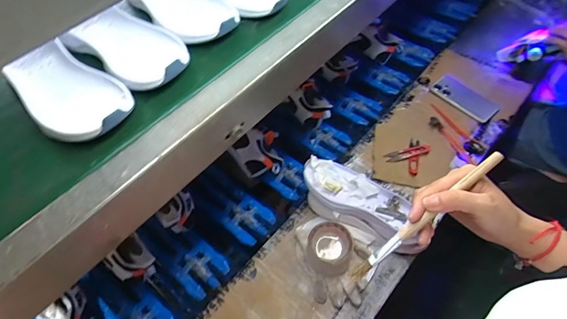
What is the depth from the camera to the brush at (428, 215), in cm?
36.4
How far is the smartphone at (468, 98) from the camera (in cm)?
88.8
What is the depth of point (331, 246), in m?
0.632
